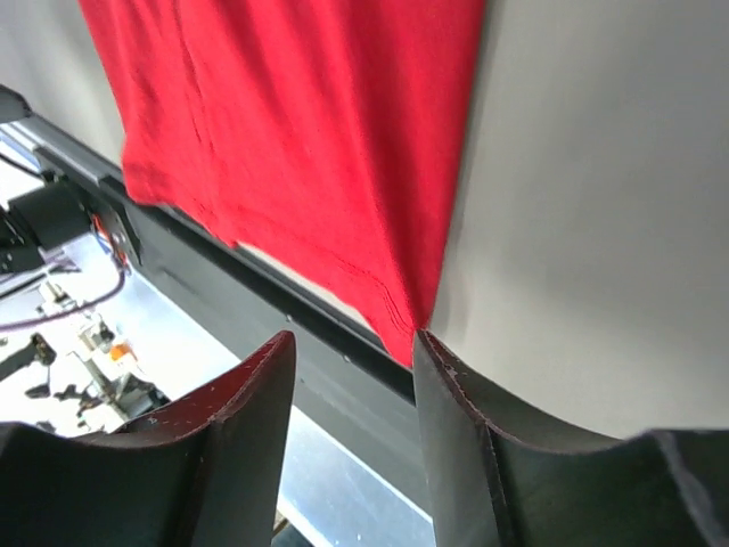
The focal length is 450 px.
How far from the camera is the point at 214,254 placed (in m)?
0.348

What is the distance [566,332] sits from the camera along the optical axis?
0.158 meters

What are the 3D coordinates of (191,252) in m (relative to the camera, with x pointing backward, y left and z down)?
(-0.362, 0.140, -0.020)

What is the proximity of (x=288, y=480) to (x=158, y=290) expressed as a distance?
0.289 m

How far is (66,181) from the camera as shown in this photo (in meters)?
0.461

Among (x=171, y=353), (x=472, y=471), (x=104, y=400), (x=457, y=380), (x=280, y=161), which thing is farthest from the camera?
(x=104, y=400)

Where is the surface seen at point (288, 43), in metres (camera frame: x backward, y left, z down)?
(-0.161, 0.027, -0.085)

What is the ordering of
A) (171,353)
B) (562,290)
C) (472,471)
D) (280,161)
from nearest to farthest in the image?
(472,471)
(562,290)
(280,161)
(171,353)

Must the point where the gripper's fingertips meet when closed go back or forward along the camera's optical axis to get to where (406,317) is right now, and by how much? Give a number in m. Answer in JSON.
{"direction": "forward", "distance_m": 0.035}

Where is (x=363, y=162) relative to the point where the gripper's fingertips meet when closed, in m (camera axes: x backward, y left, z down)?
(-0.008, -0.004, -0.060)

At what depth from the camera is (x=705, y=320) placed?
12.4 cm

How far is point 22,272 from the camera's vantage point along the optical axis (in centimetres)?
43.4

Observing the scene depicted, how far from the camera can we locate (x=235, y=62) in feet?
0.592

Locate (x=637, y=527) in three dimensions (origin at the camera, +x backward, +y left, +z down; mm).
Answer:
(-37, -23, 21)

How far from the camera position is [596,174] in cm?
12.2

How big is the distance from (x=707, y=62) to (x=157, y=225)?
0.383m

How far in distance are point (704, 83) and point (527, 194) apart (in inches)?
2.01

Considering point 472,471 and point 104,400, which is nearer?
point 472,471

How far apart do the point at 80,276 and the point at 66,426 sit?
2832 millimetres

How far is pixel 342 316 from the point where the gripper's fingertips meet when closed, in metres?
0.120

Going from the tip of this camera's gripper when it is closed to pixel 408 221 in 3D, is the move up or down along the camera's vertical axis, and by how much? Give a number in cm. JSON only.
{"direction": "up", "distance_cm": 4.1}

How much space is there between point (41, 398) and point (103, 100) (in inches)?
141.02

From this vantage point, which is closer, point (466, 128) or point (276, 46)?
point (466, 128)

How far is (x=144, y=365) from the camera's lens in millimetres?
892

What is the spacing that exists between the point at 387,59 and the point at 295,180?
0.080 m

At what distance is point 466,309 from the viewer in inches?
7.33

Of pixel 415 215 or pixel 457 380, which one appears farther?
pixel 415 215
